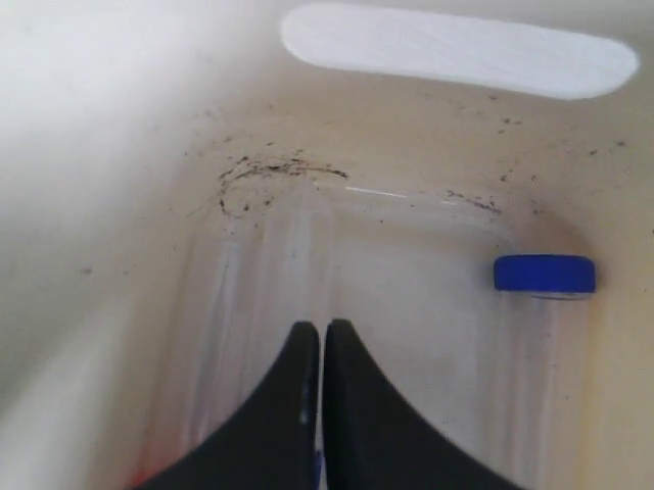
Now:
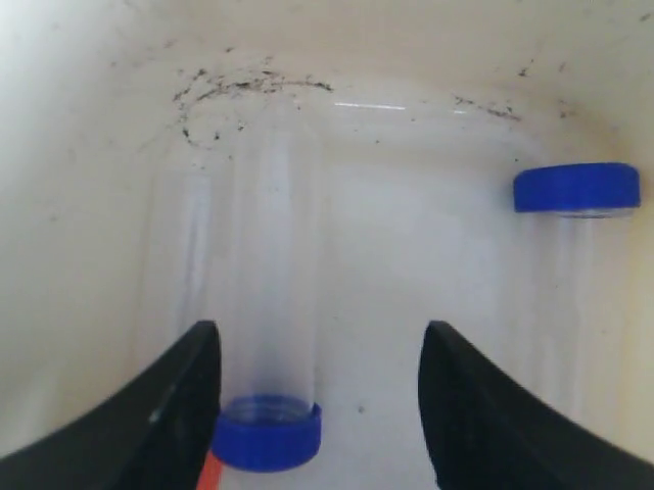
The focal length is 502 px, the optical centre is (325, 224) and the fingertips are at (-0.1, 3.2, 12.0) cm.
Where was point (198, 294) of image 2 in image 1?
[222, 344]
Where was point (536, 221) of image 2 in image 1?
[512, 298]
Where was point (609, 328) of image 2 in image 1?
[571, 395]
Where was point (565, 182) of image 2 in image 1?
[538, 268]
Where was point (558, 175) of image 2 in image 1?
[532, 262]
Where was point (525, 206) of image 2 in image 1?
[504, 286]
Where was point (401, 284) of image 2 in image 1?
[395, 344]
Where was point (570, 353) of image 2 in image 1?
[539, 415]
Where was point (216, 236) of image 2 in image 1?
[239, 294]
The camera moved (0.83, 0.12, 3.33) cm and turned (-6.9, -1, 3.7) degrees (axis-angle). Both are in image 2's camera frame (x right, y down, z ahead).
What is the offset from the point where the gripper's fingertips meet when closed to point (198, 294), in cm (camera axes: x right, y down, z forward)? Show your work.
Same point in image 1: (222, 344)
Lens distortion: small
Without the rotation = (222, 344) rotated by (6.9, 1, -3.7) degrees = (239, 287)
Disparity in x = 239 − 198 = 41 px
Pixels from centre = 239 − 325 = -86 px
Depth = (focal length × move right − pixels from centre × move ahead) ÷ disparity = (502 × 0.83 − (-86) × 3.33) ÷ 41 = (416.66 − (-286.38)) ÷ 41 = 703.04 ÷ 41 = 17.1 cm
Right of the camera = (x − centre x) × depth ÷ focal length = (198 − 325) × 17.1 ÷ 502 = -4.3 cm
Down from the camera = (y − centre y) × depth ÷ focal length = (294 − 224) × 17.1 ÷ 502 = 2.4 cm
Offset = (right, down, depth) − fingertips = (-4.3, 2.4, 17.1) − (-0.1, 3.2, 12.0) = (-4.2, -0.8, 5.1) cm
Is that point where the fingertips would close? no
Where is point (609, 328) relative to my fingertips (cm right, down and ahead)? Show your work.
Same point in image 1: (571, 395)
Lens distortion: small
Without the rotation = (571, 395) rotated by (6.9, 1, -3.7) degrees = (583, 315)
Disparity in x = 583 − 609 = -26 px
Pixels from centre = 583 − 325 = 258 px
Depth = (focal length × move right − pixels from centre × move ahead) ÷ disparity = (502 × 0.83 − 258 × 3.33) ÷ (-26) = (416.66 − 859.14) ÷ (-26) = -442.48 ÷ (-26) = 17.0 cm
Right of the camera = (x − centre x) × depth ÷ focal length = (609 − 325) × 17.0 ÷ 502 = 9.6 cm
Down from the camera = (y − centre y) × depth ÷ focal length = (328 − 224) × 17.0 ÷ 502 = 3.5 cm
Offset = (right, down, depth) − fingertips = (9.6, 3.5, 17.0) − (-0.1, 3.2, 12.0) = (9.7, 0.3, 5.0) cm
Is that point where the fingertips would close? no
